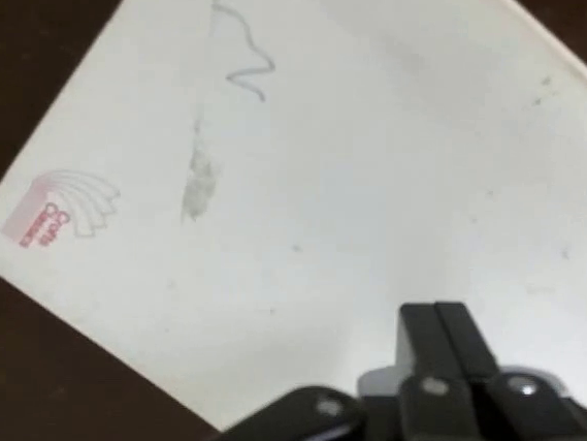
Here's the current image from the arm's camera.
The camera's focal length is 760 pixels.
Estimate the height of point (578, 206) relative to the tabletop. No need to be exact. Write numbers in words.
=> zero millimetres
